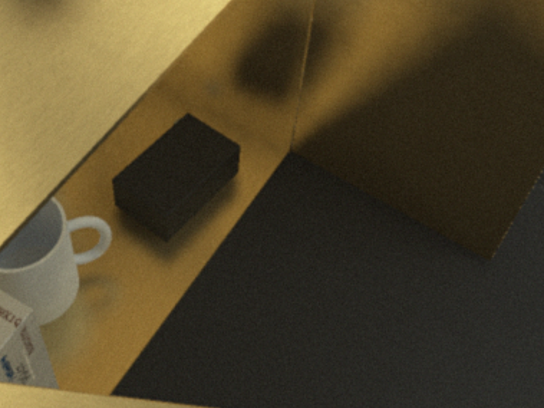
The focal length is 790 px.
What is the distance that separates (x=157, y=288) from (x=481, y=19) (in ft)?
1.201

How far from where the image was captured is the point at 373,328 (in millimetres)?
737

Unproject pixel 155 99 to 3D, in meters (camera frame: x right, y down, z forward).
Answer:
(-0.131, -0.117, 0.870)

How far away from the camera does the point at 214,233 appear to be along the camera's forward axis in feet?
2.540

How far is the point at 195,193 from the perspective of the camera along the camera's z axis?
755 millimetres

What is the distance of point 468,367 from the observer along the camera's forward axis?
2.375ft

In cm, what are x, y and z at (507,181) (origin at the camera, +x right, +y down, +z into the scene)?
(20.0, -2.0, 70.2)

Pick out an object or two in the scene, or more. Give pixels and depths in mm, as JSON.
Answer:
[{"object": "box", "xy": [175, 175], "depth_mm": 755}]

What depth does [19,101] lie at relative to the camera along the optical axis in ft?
1.475

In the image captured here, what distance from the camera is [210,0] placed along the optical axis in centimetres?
51.4

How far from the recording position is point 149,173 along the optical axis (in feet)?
2.474

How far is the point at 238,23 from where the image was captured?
2.434 ft
